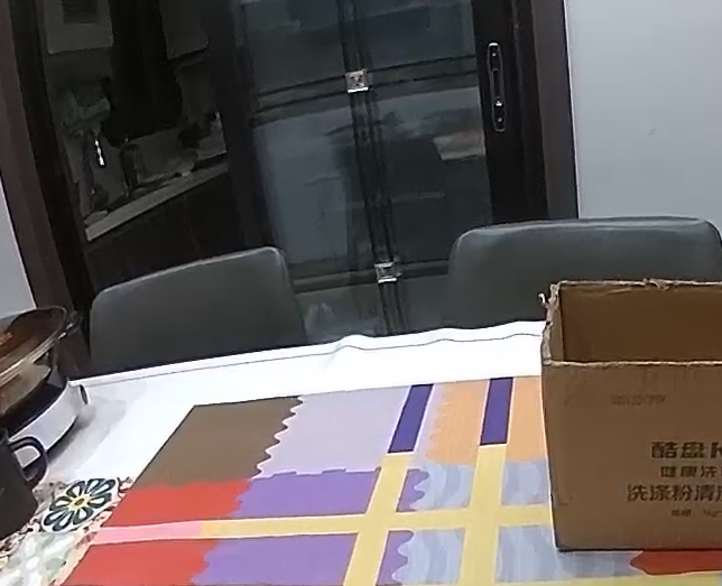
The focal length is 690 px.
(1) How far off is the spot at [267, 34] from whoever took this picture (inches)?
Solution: around 66.9 inches
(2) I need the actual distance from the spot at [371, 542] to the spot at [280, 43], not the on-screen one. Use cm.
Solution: around 147.5 centimetres
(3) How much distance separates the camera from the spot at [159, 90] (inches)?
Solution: around 148.4 inches
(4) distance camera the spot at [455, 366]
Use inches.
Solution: around 31.0 inches
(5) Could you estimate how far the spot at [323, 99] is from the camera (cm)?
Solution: around 172.9 centimetres
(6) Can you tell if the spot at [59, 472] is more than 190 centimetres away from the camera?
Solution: no
